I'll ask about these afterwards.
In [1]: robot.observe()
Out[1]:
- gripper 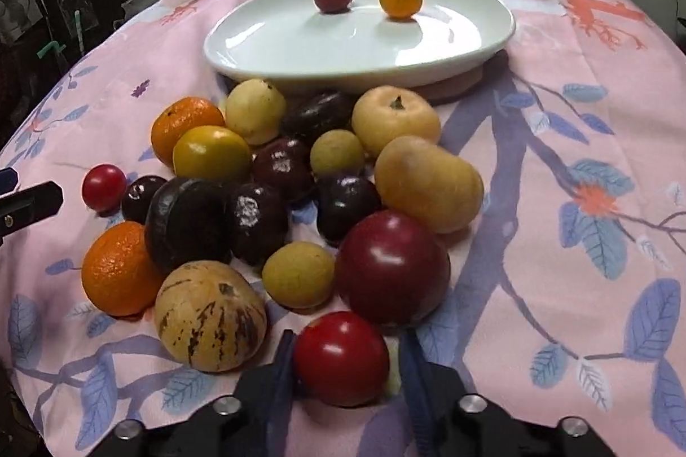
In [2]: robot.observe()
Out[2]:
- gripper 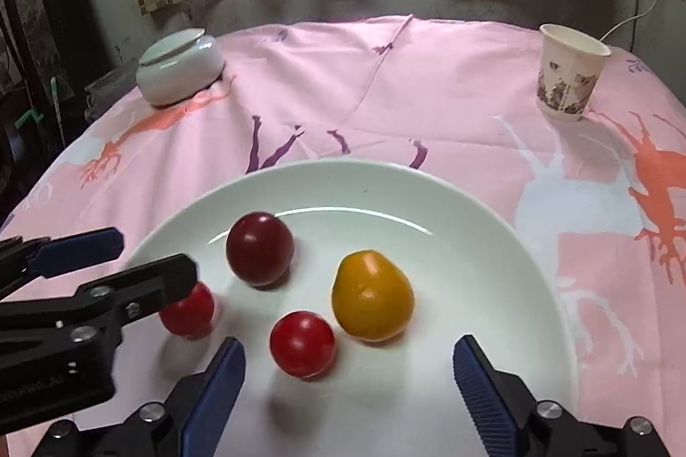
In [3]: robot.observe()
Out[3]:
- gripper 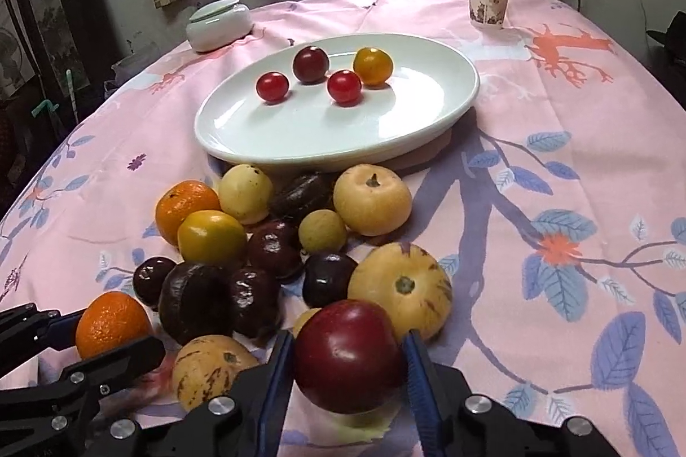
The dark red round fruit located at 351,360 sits 10 centimetres from the camera.
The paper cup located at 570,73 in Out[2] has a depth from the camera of 24 centimetres.
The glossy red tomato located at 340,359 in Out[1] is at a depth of 10 centimetres.
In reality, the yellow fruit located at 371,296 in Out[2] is 4 centimetres wide.
